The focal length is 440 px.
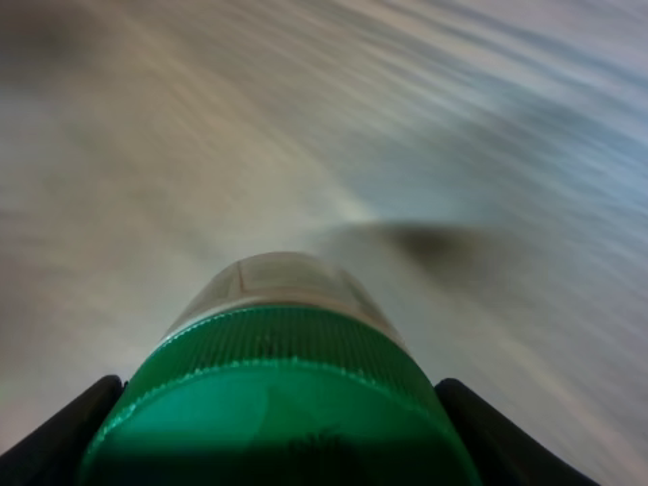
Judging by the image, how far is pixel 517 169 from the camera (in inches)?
7.38

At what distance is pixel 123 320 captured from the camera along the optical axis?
0.27 m

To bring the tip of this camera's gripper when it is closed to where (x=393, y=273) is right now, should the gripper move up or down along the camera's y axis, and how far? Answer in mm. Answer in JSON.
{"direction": "up", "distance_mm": 20}

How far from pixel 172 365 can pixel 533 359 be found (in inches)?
6.77

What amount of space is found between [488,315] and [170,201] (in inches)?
6.97

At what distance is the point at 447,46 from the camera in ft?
0.63

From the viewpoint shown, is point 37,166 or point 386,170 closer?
point 386,170

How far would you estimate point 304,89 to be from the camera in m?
0.21

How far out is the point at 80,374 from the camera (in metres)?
0.29

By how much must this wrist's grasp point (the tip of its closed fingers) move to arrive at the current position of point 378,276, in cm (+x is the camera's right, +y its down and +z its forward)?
(3.3, -1.9, 11.7)

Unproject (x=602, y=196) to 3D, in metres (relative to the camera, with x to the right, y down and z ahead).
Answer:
(0.109, -0.018, 0.179)

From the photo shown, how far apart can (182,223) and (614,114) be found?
0.21 m

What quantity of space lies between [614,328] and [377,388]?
0.16 meters

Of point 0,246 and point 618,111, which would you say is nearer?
point 618,111

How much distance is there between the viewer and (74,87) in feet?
0.87

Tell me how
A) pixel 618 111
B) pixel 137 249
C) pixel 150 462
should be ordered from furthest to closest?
pixel 137 249
pixel 618 111
pixel 150 462

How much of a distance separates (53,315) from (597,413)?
0.32m

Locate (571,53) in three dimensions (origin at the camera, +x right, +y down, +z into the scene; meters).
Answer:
(0.097, -0.074, 0.177)

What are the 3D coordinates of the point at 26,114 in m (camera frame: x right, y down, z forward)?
(-0.202, -0.088, 0.281)

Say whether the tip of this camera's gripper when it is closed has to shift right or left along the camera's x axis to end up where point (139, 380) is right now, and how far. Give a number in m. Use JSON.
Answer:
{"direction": "left", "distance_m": 0.023}

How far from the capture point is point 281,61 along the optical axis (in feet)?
0.71

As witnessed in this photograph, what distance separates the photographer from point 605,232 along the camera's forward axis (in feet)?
0.59

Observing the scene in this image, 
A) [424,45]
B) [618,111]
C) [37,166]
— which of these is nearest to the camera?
[618,111]

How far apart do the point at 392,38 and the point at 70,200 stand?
22.0 cm

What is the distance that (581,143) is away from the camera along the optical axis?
0.588 ft

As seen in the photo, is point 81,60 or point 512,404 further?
point 81,60

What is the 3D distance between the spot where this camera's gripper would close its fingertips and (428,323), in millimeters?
124
